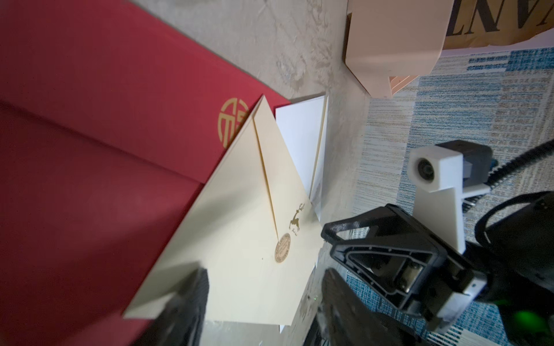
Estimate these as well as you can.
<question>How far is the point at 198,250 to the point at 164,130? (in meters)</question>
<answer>0.054 m.</answer>
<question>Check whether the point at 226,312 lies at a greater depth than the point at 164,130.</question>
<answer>Yes.</answer>
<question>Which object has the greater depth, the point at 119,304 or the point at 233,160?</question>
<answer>The point at 233,160.</answer>
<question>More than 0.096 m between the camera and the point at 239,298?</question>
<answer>Yes.</answer>
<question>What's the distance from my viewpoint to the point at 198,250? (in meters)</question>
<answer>0.092 m.</answer>
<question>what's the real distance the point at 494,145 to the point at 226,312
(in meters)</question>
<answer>0.628 m.</answer>
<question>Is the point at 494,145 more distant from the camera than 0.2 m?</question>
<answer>Yes.</answer>
